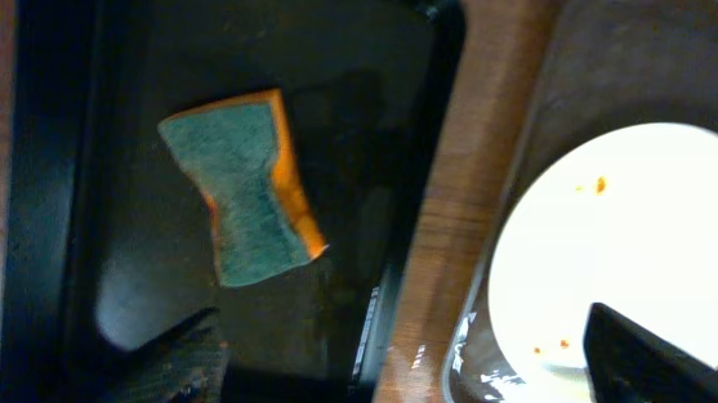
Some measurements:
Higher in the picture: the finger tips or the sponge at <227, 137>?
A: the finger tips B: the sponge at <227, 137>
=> B
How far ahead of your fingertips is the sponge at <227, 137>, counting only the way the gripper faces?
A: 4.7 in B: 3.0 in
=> A
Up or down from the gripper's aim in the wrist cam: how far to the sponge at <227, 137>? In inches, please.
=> Up: 0.1 in
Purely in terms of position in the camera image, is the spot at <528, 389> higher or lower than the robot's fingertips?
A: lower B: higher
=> A
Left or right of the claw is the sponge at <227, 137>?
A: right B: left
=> B
